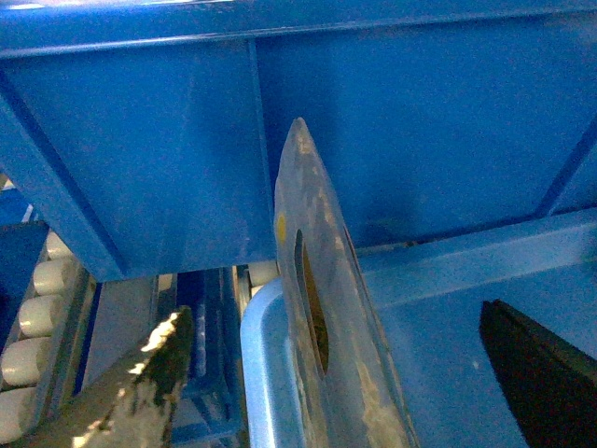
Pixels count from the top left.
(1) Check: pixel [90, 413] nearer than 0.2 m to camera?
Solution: Yes
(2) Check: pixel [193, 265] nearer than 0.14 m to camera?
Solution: No
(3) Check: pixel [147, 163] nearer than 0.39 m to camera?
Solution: Yes
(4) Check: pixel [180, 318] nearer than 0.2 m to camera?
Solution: Yes
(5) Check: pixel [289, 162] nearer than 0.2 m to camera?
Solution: Yes
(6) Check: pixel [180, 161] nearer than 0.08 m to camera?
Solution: No
